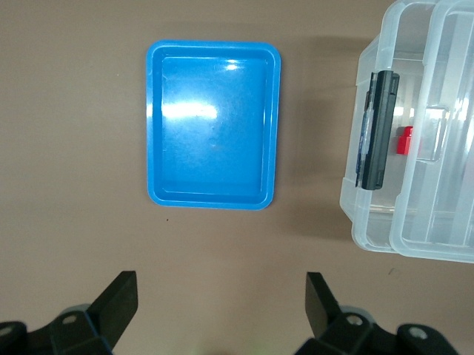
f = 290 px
Compute the distance along the gripper's forward axis from the finger tips to the box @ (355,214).
30.4 cm.
Side of the box with respect to the end effector: left or right?
Right.
